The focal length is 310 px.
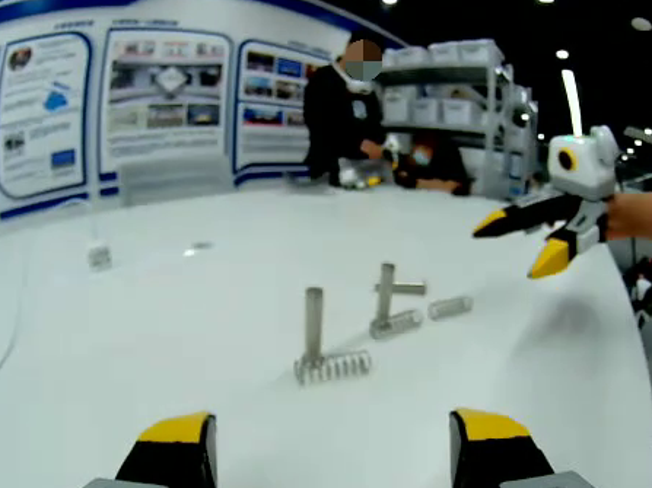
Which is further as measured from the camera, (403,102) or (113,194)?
(403,102)

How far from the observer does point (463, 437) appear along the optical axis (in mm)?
76

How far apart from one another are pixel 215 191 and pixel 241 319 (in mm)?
915

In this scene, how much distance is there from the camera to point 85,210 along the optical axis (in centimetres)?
155.2

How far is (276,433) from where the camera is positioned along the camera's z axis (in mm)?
146

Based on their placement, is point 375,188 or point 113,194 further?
point 113,194

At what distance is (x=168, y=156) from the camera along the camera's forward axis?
74.52 inches

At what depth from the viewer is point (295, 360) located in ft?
0.70

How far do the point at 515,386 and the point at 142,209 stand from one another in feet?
3.13

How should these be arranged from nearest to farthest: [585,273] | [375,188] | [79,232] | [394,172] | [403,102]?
[585,273]
[79,232]
[375,188]
[394,172]
[403,102]

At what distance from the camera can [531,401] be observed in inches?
6.38

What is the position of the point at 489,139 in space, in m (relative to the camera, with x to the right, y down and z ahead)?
(1.124, -0.752, 1.854)

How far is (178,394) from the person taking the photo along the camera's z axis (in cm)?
16.6

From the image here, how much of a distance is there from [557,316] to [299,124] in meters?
2.59

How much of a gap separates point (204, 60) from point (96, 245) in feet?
6.93

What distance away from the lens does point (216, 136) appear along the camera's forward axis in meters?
2.10

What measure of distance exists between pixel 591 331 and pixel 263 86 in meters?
2.54

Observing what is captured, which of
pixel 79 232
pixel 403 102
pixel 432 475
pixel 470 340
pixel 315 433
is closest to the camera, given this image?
pixel 432 475

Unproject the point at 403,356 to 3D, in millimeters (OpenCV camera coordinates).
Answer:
(60, 85, 221)

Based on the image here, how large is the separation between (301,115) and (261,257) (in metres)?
2.40

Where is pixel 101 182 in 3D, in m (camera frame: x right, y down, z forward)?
(-1.450, -0.433, 1.600)

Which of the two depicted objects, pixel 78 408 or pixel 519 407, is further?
pixel 519 407

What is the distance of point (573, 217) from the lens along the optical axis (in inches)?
9.42
